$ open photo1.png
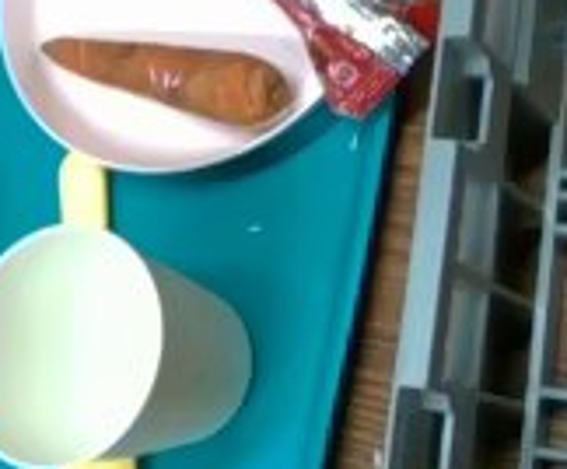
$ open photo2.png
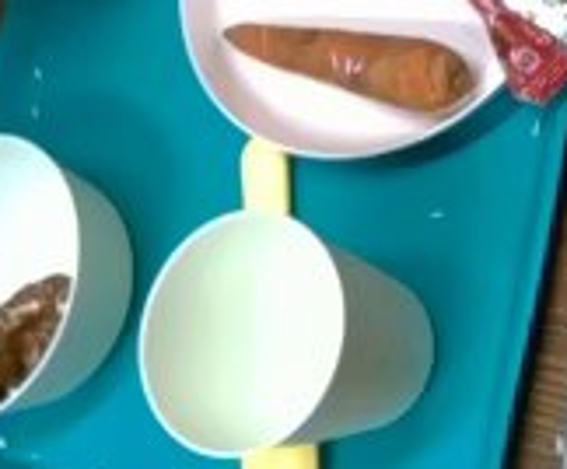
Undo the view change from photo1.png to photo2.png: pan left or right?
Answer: right
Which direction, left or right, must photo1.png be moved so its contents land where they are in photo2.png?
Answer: right
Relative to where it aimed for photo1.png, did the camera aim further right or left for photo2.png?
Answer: left
